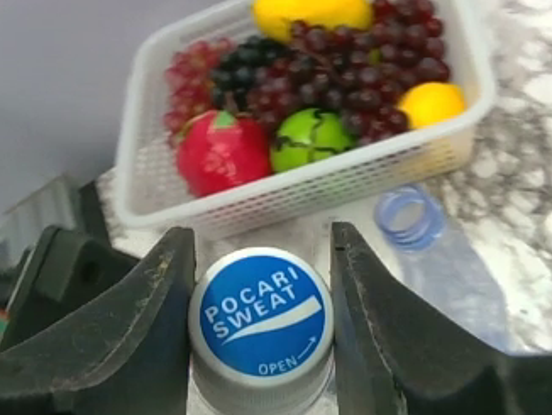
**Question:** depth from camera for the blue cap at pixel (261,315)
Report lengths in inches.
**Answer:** About 5.1 in.

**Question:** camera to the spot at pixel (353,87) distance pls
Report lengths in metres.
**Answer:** 0.572 m or so.

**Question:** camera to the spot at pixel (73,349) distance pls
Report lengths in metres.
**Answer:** Approximately 0.083 m.

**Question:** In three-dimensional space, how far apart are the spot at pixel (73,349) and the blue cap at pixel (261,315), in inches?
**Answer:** I get 2.1 in.

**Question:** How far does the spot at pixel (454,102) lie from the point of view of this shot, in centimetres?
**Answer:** It's 55.8 cm away.

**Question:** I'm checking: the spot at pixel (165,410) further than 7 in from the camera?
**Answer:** no

